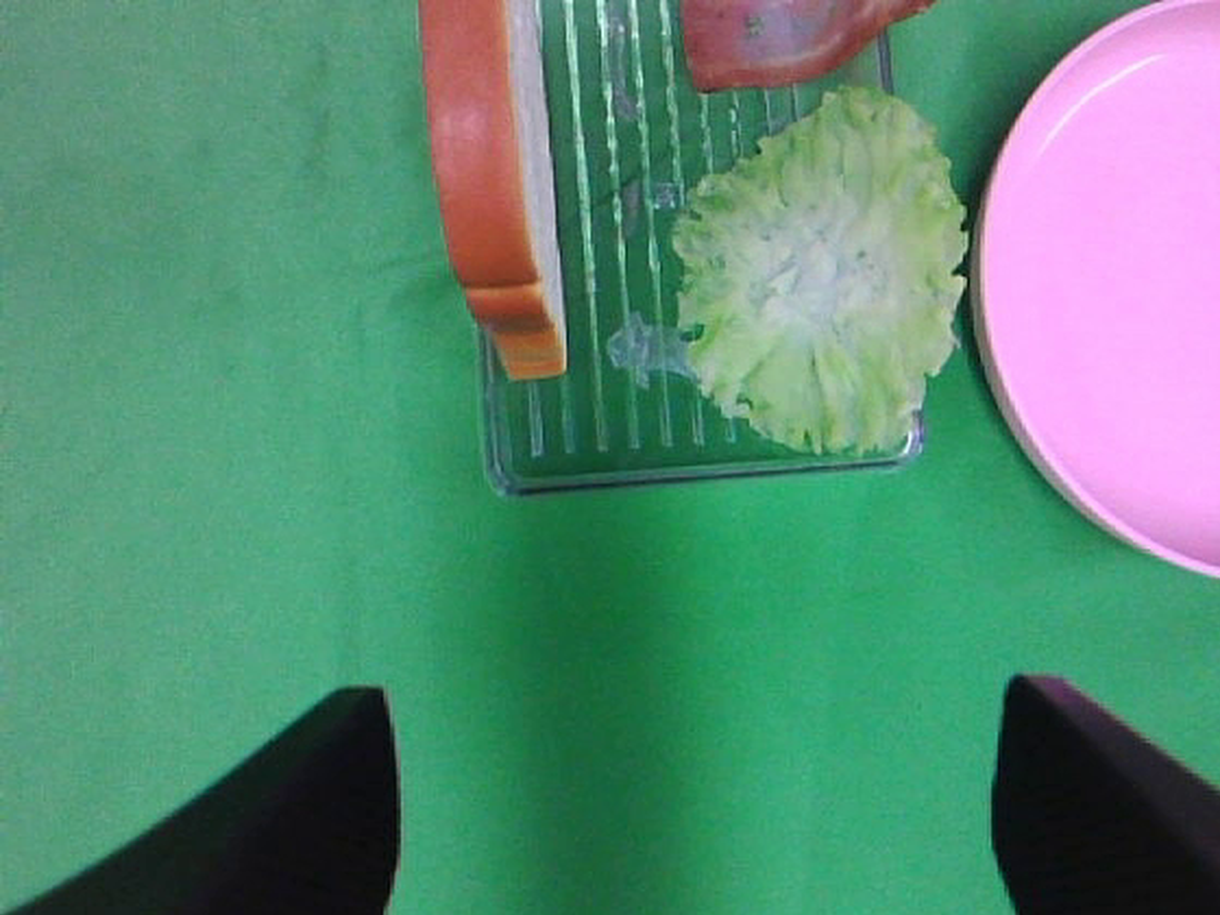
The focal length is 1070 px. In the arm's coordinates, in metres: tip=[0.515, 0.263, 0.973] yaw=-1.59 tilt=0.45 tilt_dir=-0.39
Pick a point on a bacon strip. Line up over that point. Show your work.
Bacon strip: pixel (737, 42)
Going straight down, the gripper lands at: (551, 608)
Gap right in the image ≈ 0.060 m
Gap up in the image ≈ 0.198 m
Image right, in the arm's axes = (cos(yaw), sin(yaw)) = (cos(-1.59), sin(-1.59)) = (-0.019, -1.000)
Image up, in the arm's axes = (-sin(yaw), cos(yaw)) = (1.000, -0.019)
Move = gap right × image right + gap up × image up = 0.060 × (-0.019, -1.000) + 0.198 × (1.000, -0.019) = (0.197, -0.064) m
Goal = tip + move = (0.515, 0.263) + (0.197, -0.064) = (0.712, 0.199) m
Distance to move = √(0.197² + (-0.064)²) = 0.207 m
Already lined up (within 0.02 m)? 0.207 ≥ 0.02, so no
